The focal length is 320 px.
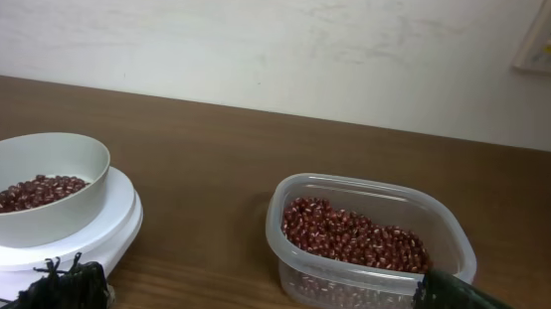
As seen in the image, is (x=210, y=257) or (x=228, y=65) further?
(x=228, y=65)

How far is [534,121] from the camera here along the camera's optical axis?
0.596m

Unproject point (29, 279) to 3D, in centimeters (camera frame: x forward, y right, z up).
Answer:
(23.9, -19.0, -9.7)

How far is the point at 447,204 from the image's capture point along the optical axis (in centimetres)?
43.3

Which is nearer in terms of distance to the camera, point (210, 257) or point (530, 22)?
point (210, 257)

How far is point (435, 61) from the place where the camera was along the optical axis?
0.559m

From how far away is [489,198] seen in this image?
1.499 ft

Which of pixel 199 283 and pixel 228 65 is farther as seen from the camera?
pixel 228 65

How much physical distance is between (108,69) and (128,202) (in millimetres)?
414

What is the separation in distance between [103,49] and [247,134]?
32.5 centimetres

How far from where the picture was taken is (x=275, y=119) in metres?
0.604

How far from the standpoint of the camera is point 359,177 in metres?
0.466

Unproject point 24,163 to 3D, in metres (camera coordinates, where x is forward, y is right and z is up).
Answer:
(0.300, -0.241, -0.008)

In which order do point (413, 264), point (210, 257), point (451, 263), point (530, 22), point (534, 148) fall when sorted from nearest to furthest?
point (451, 263)
point (413, 264)
point (210, 257)
point (530, 22)
point (534, 148)

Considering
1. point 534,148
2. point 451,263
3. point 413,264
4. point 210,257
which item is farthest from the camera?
point 534,148

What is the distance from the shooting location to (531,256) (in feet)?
1.194

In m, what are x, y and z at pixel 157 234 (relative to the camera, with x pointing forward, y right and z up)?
(0.326, -0.121, -0.083)

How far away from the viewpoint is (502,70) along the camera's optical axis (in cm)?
55.6

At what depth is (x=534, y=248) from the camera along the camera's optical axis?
376 mm

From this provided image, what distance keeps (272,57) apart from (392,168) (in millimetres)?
280

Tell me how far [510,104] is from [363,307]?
52.0cm

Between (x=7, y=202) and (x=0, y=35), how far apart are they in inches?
20.52

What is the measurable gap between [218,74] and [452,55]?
0.407 metres
